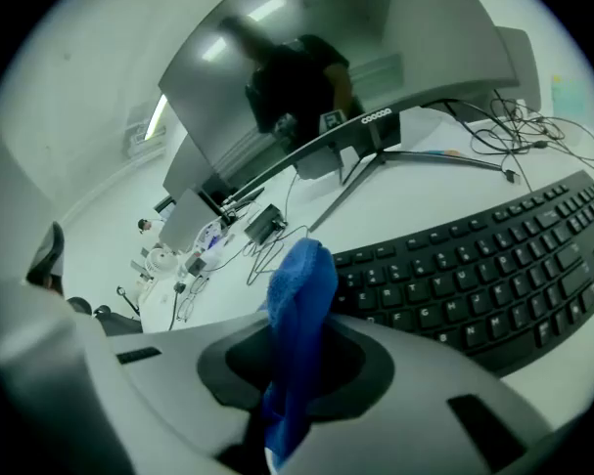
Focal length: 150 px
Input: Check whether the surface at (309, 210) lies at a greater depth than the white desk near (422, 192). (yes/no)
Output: yes
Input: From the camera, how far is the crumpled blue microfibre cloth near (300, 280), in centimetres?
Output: 8.2 cm
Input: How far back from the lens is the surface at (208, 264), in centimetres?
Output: 42.8 cm
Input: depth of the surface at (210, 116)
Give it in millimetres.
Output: 206 mm
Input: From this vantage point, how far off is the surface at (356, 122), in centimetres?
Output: 16.9 cm
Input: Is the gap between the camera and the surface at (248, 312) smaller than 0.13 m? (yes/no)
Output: no
